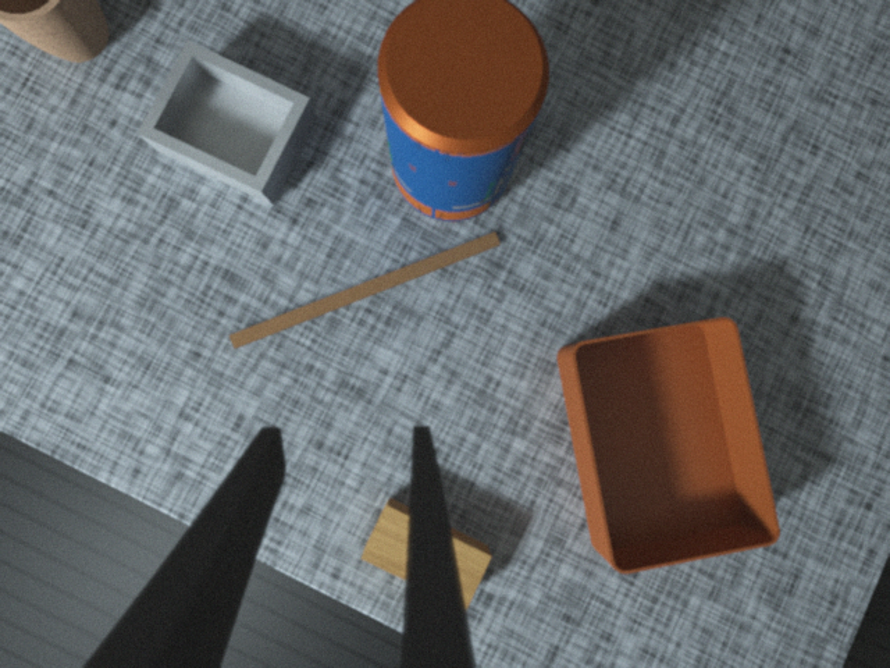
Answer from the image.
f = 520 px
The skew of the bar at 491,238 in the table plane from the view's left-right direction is 22°.
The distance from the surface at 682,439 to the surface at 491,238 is 17.0 cm.
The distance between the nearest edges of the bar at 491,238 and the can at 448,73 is 1.3 cm.
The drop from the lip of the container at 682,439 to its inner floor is 3.2 cm.
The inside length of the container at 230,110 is 6.4 cm.
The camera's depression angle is 85°.
